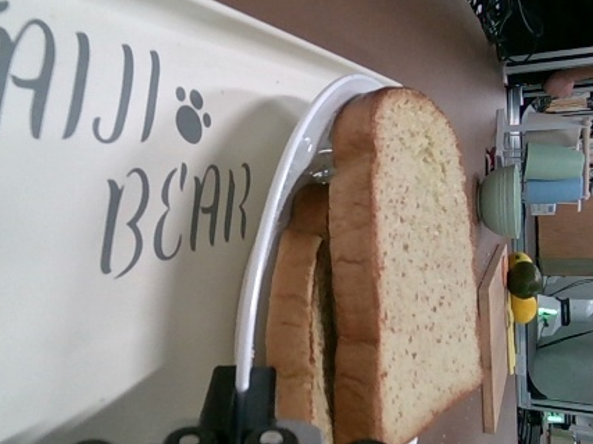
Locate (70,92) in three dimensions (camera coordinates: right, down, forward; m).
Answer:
(-0.061, -0.035, 0.140)

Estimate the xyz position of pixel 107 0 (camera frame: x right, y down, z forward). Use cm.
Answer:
(-5.5, -6.4, 15.1)

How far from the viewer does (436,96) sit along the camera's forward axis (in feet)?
1.919

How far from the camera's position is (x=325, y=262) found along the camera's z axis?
206mm

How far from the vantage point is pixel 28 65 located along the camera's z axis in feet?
0.421

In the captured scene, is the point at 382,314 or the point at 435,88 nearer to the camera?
the point at 382,314

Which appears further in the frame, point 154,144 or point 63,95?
point 154,144

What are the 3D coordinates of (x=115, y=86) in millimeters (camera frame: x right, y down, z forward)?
(-53, -40, 155)

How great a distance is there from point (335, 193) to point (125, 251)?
0.266 ft

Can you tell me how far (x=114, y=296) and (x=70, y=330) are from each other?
1.8 centimetres

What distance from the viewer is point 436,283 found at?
233mm

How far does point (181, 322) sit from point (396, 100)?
4.68 inches

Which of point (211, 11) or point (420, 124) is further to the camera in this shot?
point (420, 124)

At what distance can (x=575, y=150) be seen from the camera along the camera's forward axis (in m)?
1.099

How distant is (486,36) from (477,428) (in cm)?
70.7

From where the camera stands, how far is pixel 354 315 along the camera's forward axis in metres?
0.197

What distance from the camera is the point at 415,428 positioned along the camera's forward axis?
207 mm

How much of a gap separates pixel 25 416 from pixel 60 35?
0.096 meters

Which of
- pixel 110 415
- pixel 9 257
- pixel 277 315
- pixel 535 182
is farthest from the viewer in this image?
pixel 535 182

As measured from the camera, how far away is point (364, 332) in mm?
195

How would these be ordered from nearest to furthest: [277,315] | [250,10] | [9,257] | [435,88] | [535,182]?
1. [9,257]
2. [277,315]
3. [250,10]
4. [435,88]
5. [535,182]

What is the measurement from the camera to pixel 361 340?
0.195m

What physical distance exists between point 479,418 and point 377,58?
63.3cm
